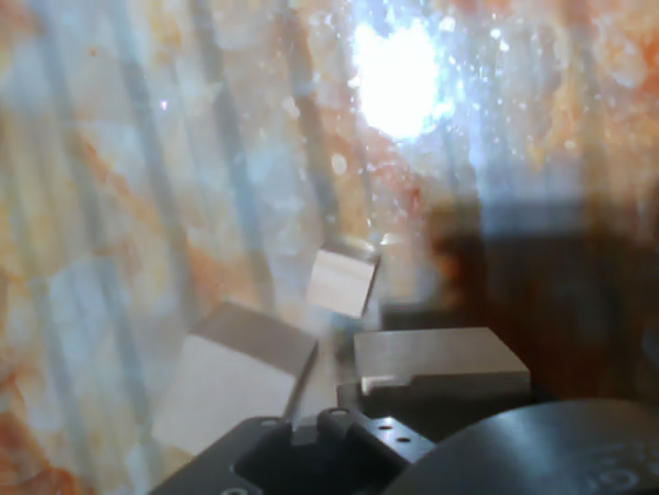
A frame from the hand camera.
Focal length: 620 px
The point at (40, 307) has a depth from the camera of 14.7 inches.
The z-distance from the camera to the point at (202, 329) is 12.0 inches.
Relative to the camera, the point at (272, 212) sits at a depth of 13.5 inches.
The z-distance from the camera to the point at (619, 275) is 12.6 inches.
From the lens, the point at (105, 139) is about 13.7 inches away.
